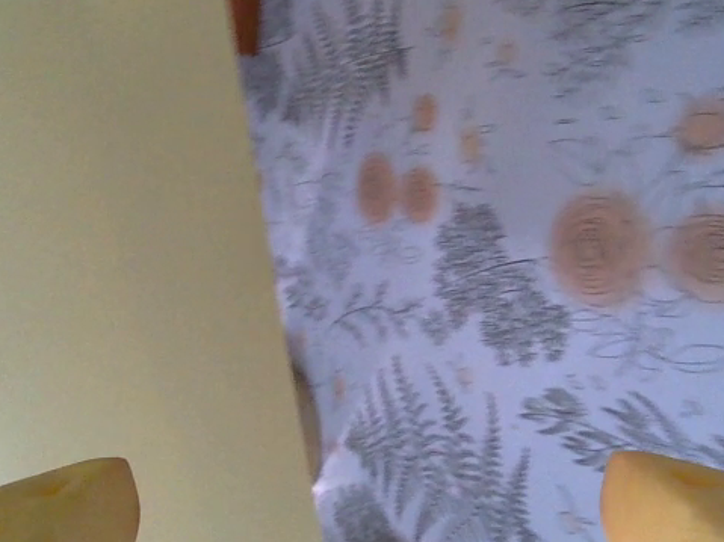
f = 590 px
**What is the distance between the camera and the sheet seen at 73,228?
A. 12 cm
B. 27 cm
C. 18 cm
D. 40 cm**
A.

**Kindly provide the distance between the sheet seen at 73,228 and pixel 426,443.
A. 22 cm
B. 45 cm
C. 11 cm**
A.

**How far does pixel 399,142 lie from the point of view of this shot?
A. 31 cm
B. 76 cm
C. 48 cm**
A.

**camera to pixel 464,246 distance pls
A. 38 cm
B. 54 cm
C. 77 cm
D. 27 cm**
D.

